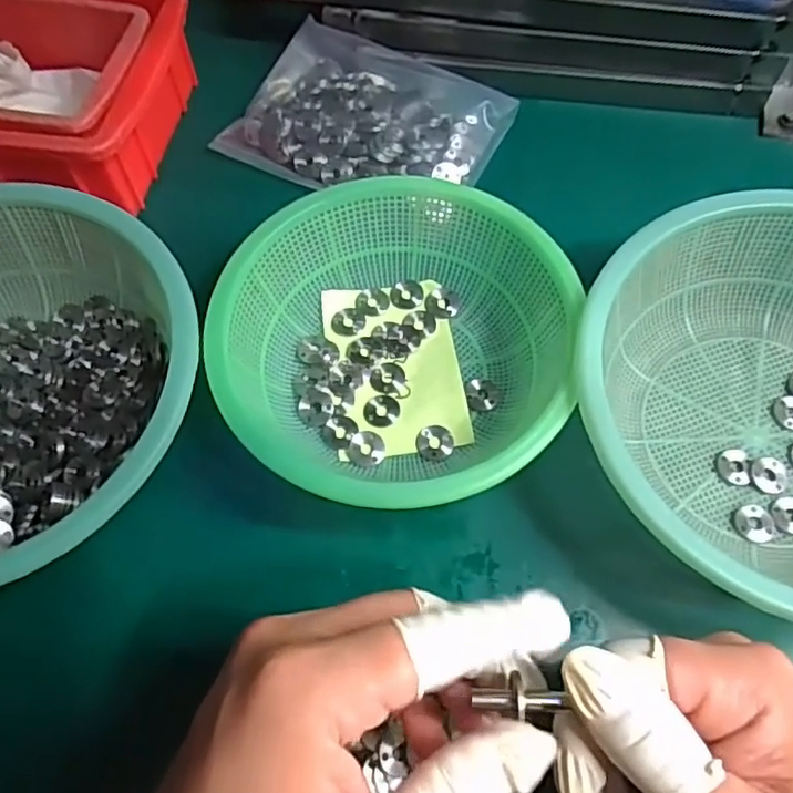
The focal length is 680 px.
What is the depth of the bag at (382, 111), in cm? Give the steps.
Opposite edges: (259, 87), (482, 173)
Actual size ≈ 14.3 cm
Apparent size = √((482 - 259)² + (173 - 87)²) = 239 px
Distance = focal length · actual size / apparent size = 680 · 14.3 / 239 = 40.7 cm
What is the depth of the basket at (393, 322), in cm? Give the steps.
Opposite edges: (203, 343), (575, 343)
Actual size ≈ 17.2 cm
Apparent size = 575 - 203 = 372 px
Distance = focal length · actual size / apparent size = 680 · 17.2 / 372 = 31.4 cm
